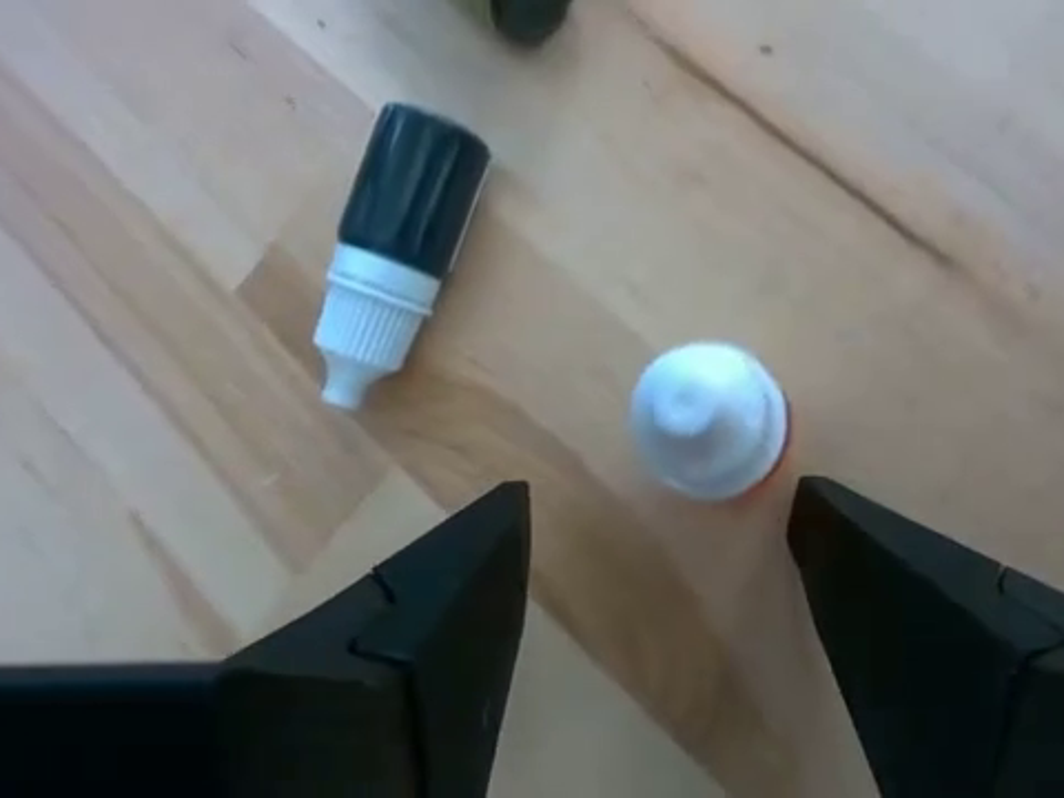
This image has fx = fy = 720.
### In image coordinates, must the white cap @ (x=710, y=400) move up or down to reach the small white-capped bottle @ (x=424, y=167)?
up

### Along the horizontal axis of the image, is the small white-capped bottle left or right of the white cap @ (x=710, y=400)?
left

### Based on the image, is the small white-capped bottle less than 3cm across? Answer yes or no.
yes

